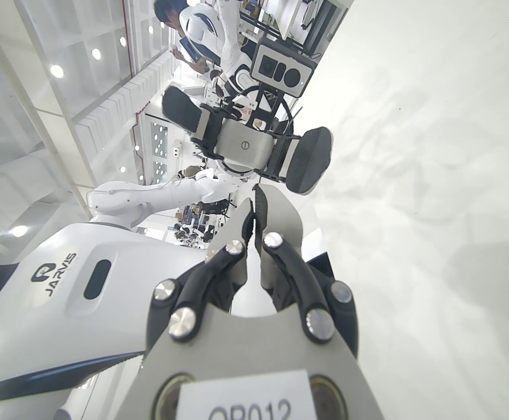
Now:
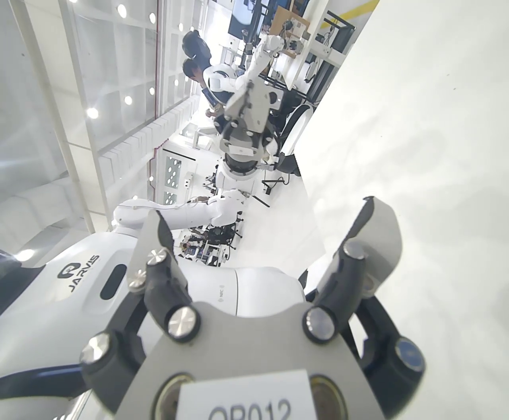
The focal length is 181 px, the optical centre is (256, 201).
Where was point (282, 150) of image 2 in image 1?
[276, 115]
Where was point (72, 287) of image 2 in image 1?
[49, 291]
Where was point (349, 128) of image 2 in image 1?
[357, 96]
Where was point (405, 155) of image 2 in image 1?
[428, 138]
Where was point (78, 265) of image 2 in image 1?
[54, 265]
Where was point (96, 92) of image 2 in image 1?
[57, 45]
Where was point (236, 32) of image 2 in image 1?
out of view
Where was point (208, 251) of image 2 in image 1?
[204, 220]
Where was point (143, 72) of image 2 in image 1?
[109, 16]
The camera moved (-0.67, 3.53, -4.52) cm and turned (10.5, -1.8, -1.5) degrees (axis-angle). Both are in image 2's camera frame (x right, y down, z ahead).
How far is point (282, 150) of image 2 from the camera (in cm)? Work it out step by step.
In image 1: (276, 115)
Lens distortion: small
Corrected for the turn = (276, 115) rotated by (-10.5, 1.8, 1.5) degrees = (282, 153)
Shift in y = 153 - 150 = 3 px, too small to triangulate
Depth by eye ~ 190.1 cm
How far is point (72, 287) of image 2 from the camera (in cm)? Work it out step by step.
In image 1: (49, 291)
Lens distortion: too large to triangulate
Depth by eye ~ 31.0 cm
